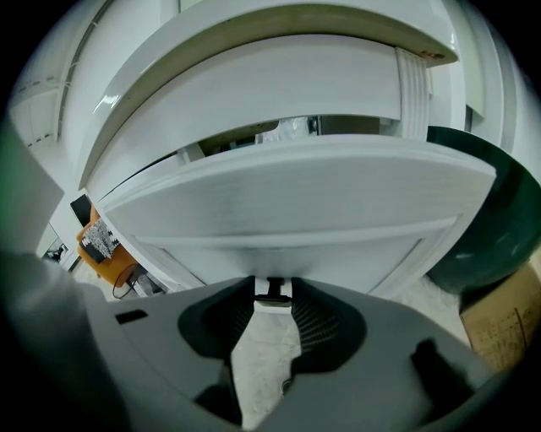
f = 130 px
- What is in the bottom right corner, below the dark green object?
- It is a brown cardboard box.
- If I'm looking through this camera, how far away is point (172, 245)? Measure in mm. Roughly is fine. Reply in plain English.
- Looks like 96mm.
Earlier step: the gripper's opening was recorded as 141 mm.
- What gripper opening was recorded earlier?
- The recorded gripper opening was 141 mm.
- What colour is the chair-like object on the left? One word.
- Orange
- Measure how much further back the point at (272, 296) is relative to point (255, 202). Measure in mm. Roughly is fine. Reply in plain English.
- Around 30mm deeper.
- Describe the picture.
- A wide-angle view from a gripper shows a white piece of furniture with a partly open drawer, with a dark green rounded object and a cardboard box on the right and an orange object on the left.
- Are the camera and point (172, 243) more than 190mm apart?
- no
